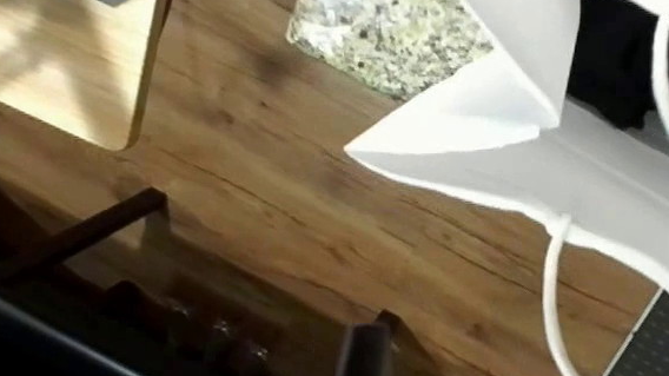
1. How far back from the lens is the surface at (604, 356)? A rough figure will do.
approx. 158 cm
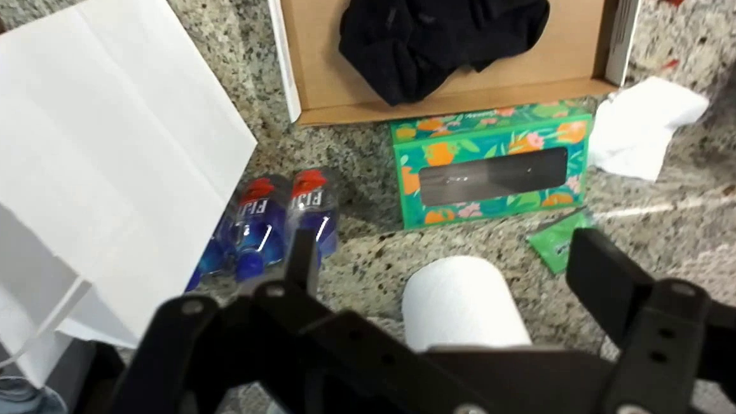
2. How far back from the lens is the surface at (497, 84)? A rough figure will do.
approx. 59 cm
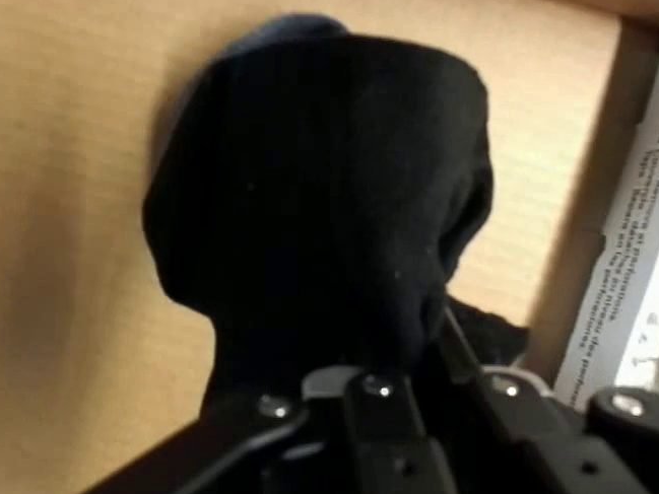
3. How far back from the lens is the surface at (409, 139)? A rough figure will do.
approx. 15 cm
